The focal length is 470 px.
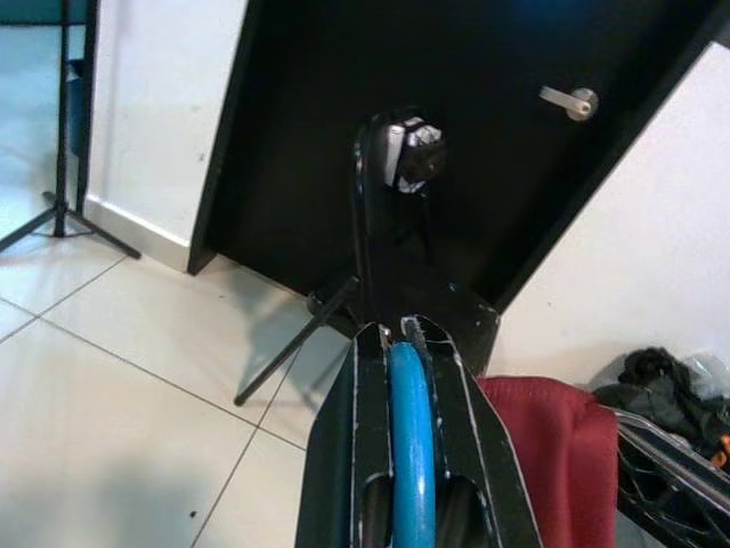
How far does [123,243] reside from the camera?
1.253 meters

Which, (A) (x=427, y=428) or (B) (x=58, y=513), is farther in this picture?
(B) (x=58, y=513)

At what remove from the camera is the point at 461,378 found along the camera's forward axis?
0.086 meters

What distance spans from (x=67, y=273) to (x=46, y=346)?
0.219 meters

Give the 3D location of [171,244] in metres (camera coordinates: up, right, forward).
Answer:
(0.079, -0.549, 1.289)

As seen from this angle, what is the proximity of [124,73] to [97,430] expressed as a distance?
825 millimetres

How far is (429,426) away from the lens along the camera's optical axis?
0.244 feet

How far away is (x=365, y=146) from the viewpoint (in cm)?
78.4

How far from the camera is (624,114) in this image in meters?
0.919

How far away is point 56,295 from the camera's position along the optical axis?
3.529 ft

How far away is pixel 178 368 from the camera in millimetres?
1055

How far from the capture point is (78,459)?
2.814ft

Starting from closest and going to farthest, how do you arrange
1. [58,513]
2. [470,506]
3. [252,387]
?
[470,506], [58,513], [252,387]

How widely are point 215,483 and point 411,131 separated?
783 mm

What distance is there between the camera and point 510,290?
1195 mm

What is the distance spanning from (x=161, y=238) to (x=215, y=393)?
1.595 ft

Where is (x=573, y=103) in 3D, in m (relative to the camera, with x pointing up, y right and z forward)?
(0.336, 0.404, 0.914)

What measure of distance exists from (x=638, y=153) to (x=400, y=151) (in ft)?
1.648

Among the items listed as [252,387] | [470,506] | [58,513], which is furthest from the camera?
[252,387]

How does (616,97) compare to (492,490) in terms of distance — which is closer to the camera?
(492,490)

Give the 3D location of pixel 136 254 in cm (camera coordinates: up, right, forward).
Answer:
(5.2, -62.9, 125.2)

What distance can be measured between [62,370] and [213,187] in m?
0.551

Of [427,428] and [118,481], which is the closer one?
[427,428]
